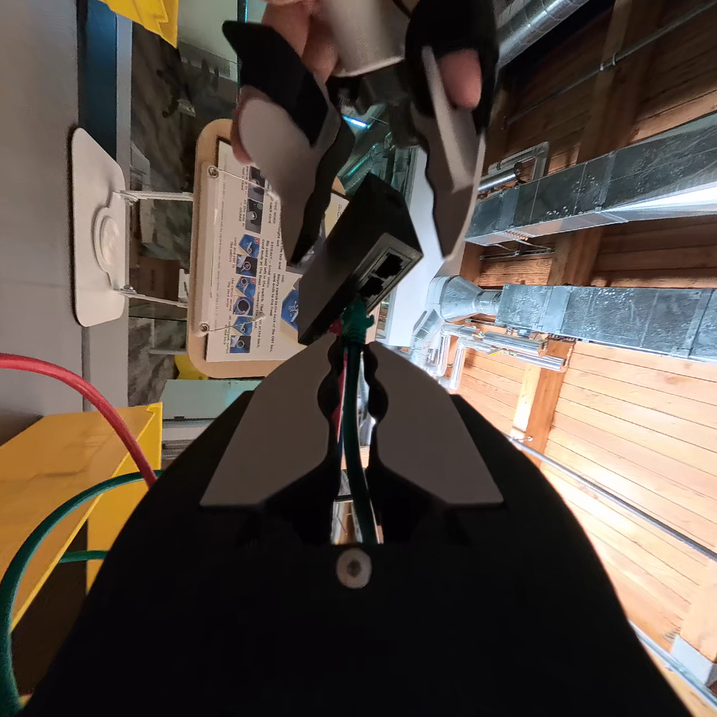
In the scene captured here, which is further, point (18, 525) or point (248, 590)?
point (18, 525)

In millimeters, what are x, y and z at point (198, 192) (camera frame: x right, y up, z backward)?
(-198, 206, -372)

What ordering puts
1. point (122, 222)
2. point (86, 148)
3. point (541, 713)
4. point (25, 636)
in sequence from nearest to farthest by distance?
point (541, 713) → point (25, 636) → point (86, 148) → point (122, 222)

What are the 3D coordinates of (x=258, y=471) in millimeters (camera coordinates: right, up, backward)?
(-24, -27, -71)

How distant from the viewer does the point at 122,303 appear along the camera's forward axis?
19.39 inches

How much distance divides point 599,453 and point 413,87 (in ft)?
9.452

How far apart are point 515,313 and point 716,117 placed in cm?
124.6

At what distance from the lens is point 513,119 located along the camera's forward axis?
106.74 inches

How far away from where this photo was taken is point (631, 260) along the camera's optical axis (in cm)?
212.6

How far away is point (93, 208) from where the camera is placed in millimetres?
378

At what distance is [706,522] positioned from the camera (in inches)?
68.81

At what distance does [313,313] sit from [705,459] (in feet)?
8.731

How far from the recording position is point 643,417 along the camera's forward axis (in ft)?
6.627

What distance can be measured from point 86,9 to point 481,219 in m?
2.689

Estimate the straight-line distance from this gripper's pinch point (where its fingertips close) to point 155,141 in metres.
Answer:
4.531

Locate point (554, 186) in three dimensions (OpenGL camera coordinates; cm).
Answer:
(126.7, 111.2, -194.6)

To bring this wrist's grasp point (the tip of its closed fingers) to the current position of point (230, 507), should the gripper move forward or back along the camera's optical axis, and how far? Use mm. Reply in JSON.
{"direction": "back", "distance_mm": 82}

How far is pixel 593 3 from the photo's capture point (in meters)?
2.366

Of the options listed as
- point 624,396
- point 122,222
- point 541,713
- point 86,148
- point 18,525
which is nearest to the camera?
point 541,713

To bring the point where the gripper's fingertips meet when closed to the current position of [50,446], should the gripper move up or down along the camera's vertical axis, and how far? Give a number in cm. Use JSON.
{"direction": "down", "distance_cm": 8.1}

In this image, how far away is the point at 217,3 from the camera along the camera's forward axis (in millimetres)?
3122

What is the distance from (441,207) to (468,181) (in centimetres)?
1.5

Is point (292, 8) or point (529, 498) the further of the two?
point (292, 8)

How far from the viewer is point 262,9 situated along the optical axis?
3.226 meters

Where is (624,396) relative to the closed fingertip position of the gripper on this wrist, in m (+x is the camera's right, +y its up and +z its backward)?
(1.881, -0.272, -1.980)

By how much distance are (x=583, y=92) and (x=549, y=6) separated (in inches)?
29.63
